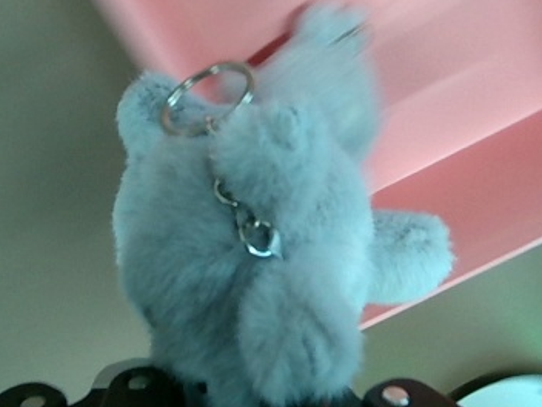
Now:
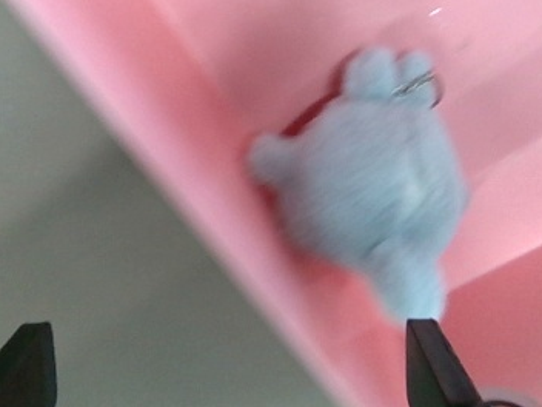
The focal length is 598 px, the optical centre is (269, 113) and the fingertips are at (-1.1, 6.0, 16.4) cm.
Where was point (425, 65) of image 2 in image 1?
[359, 19]
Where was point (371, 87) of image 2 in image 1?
[317, 33]
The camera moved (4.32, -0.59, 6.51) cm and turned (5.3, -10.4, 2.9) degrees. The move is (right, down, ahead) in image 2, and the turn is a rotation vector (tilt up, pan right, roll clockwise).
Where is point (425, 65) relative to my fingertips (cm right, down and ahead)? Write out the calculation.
Match in image 1: (359, 19)
Lens distortion: small
With the camera's turn undone = (359, 19) rotated by (-5.3, 10.4, -2.9) degrees = (469, 65)
Shift in x = 469 - 425 = 44 px
Pixels from centre = 469 - 269 = 200 px
Depth = (focal length * move right - pixels from centre * move ahead) / shift = (598 * 4.32 - 200 * 6.51) / 44 = (2583.36 - 1302) / 44 = 1281.36 / 44 = 29.1 cm
Right of the camera = (x - centre x) * depth / focal length = (425 - 269) * 29.1 / 598 = 7.6 cm
Down from the camera = (y - centre y) * depth / focal length = (65 - 113) * 29.1 / 598 = -2.3 cm
Offset = (right, down, depth) - fingertips = (7.6, -2.3, 29.1) - (-1.1, 6.0, 16.4) = (8.7, -8.3, 12.7) cm
Between the fingers? no
